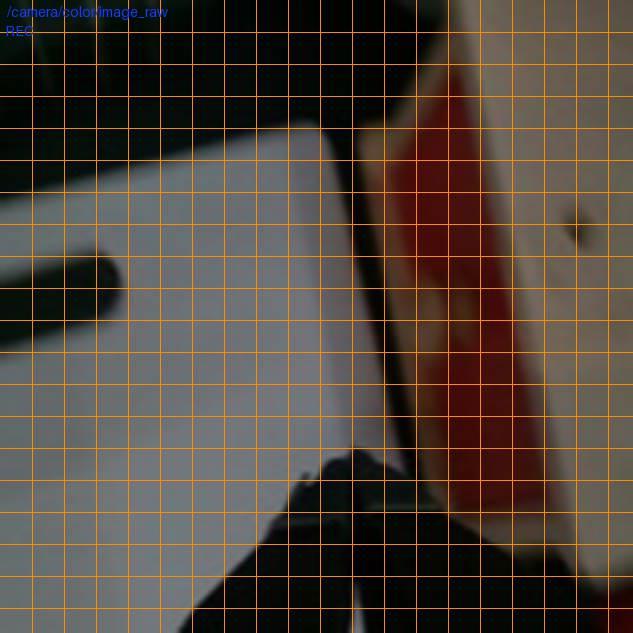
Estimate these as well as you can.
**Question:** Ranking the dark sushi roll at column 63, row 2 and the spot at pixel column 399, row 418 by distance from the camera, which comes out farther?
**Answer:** The spot at pixel column 399, row 418

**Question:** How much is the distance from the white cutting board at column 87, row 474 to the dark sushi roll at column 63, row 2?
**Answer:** 0.129 m

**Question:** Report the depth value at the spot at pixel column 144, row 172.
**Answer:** 0.307 m

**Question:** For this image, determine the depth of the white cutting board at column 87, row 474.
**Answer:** 0.281 m

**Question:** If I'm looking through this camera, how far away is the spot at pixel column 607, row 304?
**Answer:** 0.217 m

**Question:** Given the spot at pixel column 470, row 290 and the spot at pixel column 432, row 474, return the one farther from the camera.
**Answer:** The spot at pixel column 432, row 474

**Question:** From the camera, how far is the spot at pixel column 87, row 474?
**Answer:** 0.281 m

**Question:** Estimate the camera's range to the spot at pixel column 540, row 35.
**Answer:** 0.226 m

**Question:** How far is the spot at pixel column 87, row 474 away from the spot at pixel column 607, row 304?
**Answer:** 0.191 m

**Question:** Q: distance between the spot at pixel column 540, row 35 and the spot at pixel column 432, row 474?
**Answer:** 0.140 m

